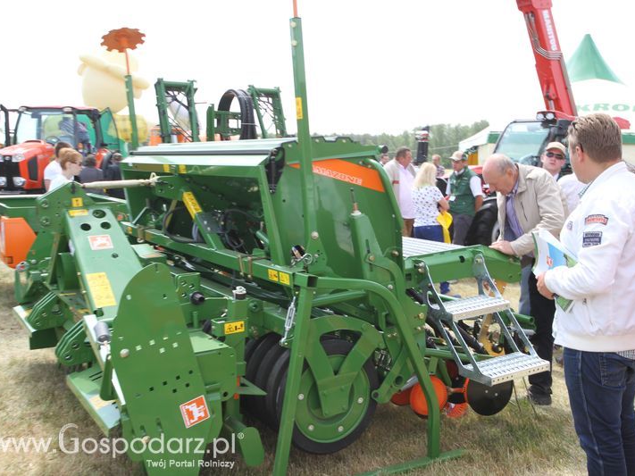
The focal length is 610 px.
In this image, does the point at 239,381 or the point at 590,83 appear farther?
the point at 590,83

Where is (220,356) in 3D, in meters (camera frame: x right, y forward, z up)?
(-0.49, 3.11, -0.60)

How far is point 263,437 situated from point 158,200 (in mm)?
2473

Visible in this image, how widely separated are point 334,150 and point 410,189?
13.8 feet

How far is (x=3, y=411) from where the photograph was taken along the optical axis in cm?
428

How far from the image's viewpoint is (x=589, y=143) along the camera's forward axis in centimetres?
249

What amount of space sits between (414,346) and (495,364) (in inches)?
21.0

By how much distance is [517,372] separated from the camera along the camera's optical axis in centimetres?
353

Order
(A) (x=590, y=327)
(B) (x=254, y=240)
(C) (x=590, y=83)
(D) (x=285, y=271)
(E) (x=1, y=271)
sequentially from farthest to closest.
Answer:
(C) (x=590, y=83) → (E) (x=1, y=271) → (B) (x=254, y=240) → (D) (x=285, y=271) → (A) (x=590, y=327)

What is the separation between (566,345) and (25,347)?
480 cm

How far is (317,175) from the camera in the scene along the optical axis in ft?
11.4

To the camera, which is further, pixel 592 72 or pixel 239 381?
pixel 592 72

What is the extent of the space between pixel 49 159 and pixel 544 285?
32.0 feet

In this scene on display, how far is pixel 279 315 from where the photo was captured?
11.5 ft

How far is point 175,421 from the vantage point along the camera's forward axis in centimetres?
291

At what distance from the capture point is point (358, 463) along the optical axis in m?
3.58

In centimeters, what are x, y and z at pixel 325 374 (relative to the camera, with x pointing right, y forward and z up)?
(4, 335, -75)

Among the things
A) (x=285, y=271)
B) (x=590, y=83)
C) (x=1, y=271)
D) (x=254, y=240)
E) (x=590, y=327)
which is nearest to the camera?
(x=590, y=327)

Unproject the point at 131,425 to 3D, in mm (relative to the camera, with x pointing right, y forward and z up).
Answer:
(-838, 2785, -846)

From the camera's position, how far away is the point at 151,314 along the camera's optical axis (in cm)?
285

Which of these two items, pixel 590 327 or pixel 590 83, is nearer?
pixel 590 327

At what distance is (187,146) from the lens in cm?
482

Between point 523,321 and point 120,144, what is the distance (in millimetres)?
9686
